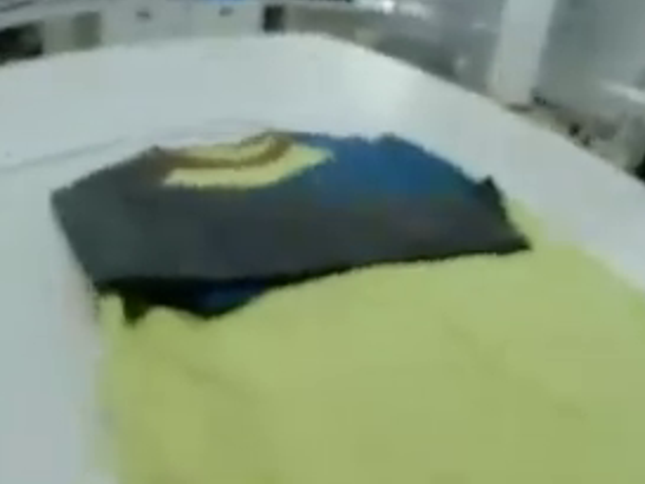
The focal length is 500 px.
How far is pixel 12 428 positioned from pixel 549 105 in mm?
5105

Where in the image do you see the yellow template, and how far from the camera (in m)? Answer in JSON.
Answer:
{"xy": [400, 430], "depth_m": 0.201}

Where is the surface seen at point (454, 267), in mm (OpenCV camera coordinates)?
(85, 15, 319)

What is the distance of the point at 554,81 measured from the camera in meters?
4.38

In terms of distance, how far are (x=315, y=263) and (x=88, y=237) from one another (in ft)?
0.47

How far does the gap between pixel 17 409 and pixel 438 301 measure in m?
0.23

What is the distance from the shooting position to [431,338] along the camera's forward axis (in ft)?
0.84

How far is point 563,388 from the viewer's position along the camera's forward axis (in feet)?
0.77

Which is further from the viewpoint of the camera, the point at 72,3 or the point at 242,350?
the point at 72,3

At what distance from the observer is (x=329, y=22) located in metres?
3.18

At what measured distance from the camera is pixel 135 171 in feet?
1.26

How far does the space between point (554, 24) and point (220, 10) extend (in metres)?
3.49

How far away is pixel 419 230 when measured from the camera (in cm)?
35.1

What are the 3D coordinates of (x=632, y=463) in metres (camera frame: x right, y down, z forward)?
(0.152, 0.100, 0.194)

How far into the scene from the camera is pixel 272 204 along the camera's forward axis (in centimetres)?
35.4

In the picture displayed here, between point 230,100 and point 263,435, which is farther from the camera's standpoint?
point 230,100

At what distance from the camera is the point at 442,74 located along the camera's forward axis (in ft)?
8.93

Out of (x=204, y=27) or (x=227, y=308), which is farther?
(x=204, y=27)
